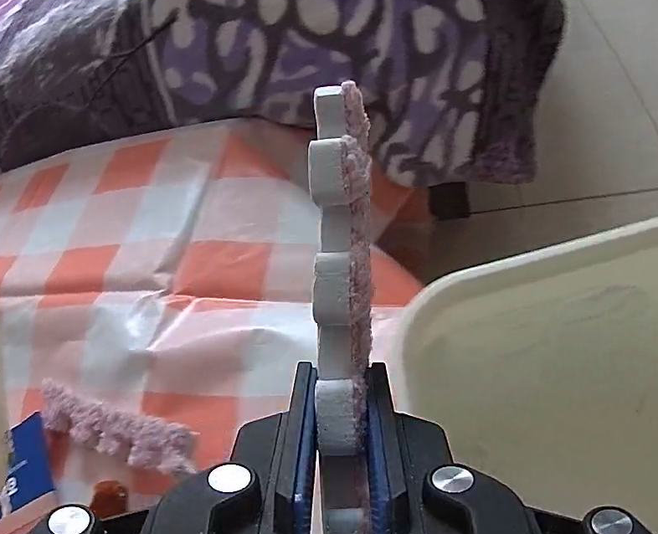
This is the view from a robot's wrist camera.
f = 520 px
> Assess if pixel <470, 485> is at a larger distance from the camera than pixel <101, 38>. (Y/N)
N
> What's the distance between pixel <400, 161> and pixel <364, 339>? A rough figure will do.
12 in
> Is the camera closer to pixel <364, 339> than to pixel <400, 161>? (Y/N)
Y
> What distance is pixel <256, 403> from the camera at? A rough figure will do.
10 in
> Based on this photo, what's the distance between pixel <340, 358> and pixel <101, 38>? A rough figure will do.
17 in
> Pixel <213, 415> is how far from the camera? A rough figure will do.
10 in
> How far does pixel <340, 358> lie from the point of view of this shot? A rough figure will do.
4 in
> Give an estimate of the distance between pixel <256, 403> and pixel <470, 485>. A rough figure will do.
7 in
